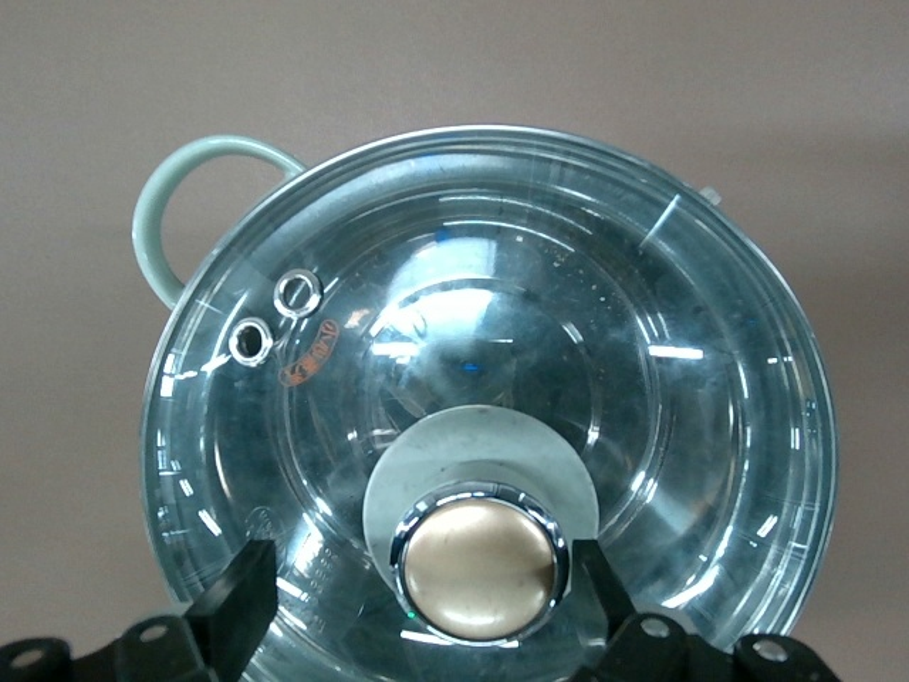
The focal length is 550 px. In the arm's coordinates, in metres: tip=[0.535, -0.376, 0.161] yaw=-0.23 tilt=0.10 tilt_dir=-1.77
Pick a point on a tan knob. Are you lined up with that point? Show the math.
Tan knob: at (479, 566)
Where the gripper would land: (424, 555)
Error right in the image ≈ 0.015 m
Error up in the image ≈ 0.014 m
Image right, in the arm's axes = (cos(yaw), sin(yaw)) = (cos(-0.23), sin(-0.23)) = (0.974, -0.228)
Image up, in the arm's axes = (-sin(yaw), cos(yaw)) = (0.228, 0.974)
Move = error right * image right + error up * image up = 0.015 * (0.974, -0.228) + 0.014 * (0.228, 0.974) = (0.018, 0.010) m
New position = tip + move = (0.535, -0.376) + (0.018, 0.010) = (0.553, -0.366) m
Distance to move = sqrt(0.018^2 + 0.010^2) = 0.021 m
Lined up (within 0.02 m)? 0.021 >= 0.02, so no
